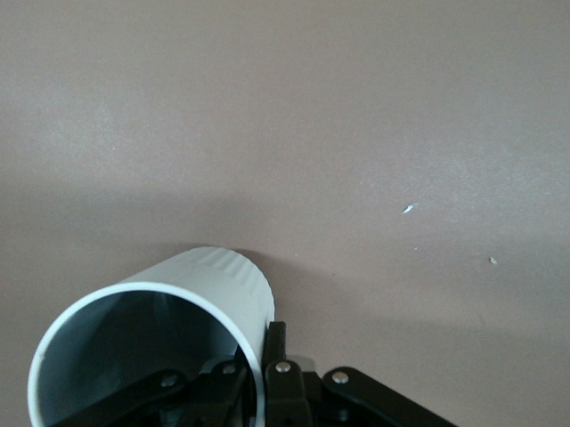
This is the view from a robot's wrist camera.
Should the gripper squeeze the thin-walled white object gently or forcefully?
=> Gently
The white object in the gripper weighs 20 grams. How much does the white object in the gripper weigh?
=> 20 grams
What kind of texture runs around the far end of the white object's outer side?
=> Ridges or grooves
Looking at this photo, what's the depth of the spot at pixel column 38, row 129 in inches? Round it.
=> Depth: 9 inches.
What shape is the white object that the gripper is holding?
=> It is a hollow cylinder with a round opening.
